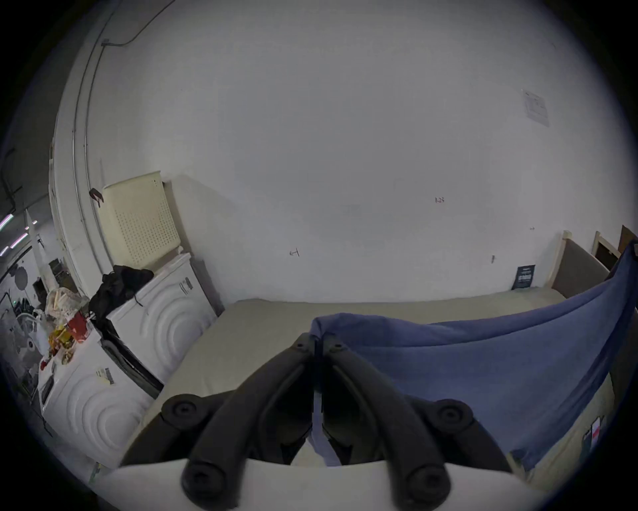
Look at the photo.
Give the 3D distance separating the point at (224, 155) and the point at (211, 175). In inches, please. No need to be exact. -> 5
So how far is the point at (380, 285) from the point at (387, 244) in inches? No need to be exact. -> 8
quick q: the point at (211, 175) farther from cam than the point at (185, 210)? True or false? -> False.
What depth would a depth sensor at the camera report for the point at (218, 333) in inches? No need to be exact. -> 31
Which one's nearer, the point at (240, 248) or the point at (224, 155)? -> point at (224, 155)
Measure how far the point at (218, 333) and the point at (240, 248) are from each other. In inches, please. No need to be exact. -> 18
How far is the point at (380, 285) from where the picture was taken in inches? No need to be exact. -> 33
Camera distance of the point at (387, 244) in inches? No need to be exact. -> 30
